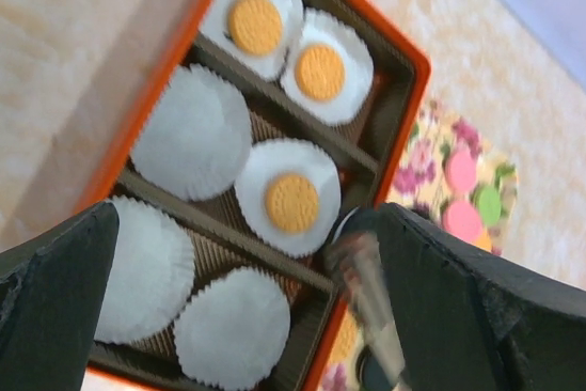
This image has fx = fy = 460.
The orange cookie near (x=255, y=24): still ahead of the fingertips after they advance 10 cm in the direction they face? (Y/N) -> Y.
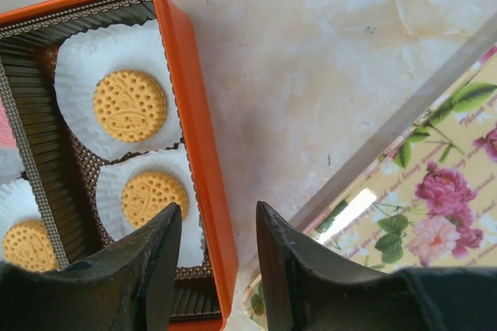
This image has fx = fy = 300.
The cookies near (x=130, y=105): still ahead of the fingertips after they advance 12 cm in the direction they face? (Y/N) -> N.
